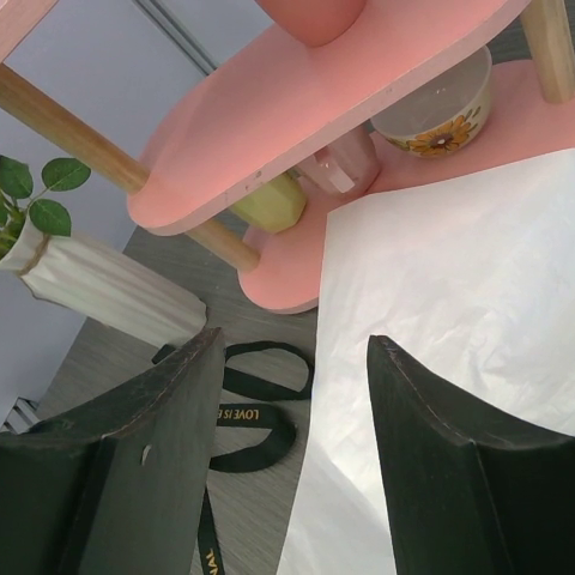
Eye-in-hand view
gripper advance to level with the small glazed cup located at [435, 120]: 11.0 inches
the small glazed cup located at [435, 120] left or right of hand: right
